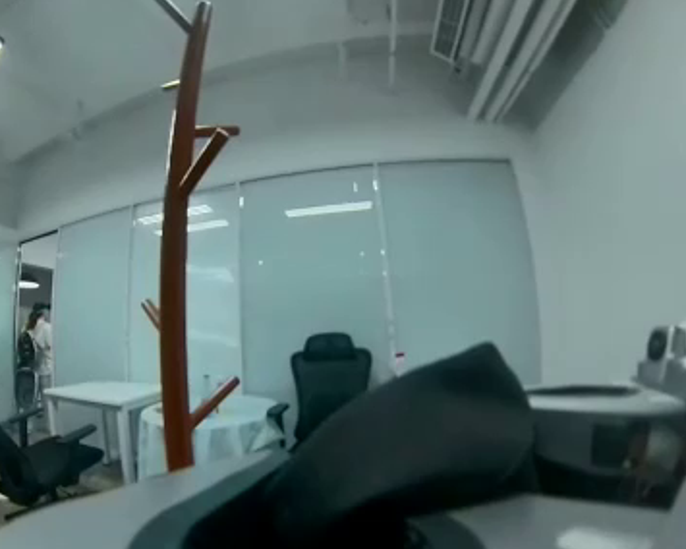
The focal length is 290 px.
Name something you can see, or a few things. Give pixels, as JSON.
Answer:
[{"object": "black cloth", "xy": [416, 437]}]

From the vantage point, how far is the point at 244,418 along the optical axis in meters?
1.308

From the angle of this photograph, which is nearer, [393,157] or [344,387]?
[344,387]

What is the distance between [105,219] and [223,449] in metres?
2.576

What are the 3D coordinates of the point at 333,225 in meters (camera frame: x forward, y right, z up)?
(2.202, -0.069, 0.372)

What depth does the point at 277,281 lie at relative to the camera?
83.40 inches

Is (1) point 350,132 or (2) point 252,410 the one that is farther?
(1) point 350,132

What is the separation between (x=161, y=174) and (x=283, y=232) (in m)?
1.386

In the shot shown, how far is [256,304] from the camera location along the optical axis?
2081 millimetres

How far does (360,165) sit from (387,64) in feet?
3.786

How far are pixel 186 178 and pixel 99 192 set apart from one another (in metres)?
3.192

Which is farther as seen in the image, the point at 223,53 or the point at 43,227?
the point at 43,227

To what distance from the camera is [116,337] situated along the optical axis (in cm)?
204.7

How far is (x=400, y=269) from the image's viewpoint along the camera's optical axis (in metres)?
2.120

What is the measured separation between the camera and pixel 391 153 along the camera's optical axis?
2308mm

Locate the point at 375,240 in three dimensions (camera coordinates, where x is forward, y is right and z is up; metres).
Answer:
(2.170, 0.242, 0.249)

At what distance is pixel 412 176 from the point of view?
226.9 cm

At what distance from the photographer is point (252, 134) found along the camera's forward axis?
7.866 ft
